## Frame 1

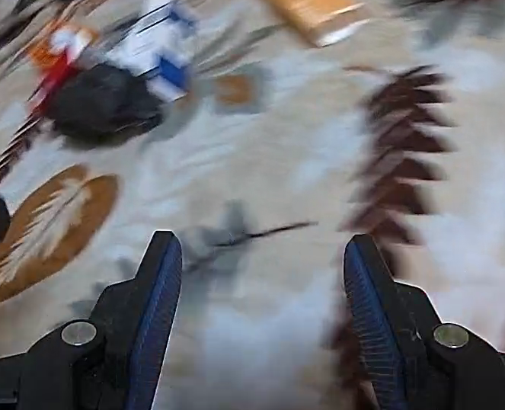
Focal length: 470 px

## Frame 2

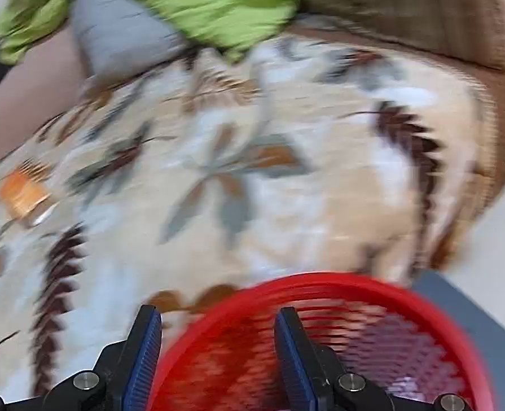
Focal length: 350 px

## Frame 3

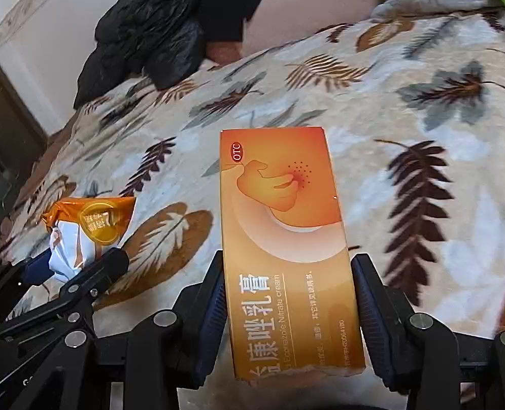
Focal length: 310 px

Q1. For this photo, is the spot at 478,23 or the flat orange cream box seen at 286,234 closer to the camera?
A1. the flat orange cream box seen at 286,234

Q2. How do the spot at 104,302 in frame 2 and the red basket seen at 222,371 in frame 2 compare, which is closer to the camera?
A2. the red basket seen at 222,371 in frame 2

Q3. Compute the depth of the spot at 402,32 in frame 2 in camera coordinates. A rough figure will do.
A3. 43 centimetres

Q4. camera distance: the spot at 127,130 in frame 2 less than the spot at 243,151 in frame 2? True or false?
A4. false

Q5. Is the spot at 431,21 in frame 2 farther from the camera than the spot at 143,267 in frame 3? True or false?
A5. true

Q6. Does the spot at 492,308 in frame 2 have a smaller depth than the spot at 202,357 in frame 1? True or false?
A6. false

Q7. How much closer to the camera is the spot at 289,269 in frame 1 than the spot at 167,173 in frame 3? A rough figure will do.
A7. 18 centimetres

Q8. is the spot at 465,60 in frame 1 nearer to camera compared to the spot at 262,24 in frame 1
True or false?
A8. true

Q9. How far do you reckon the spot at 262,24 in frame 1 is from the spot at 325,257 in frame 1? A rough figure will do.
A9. 24 centimetres

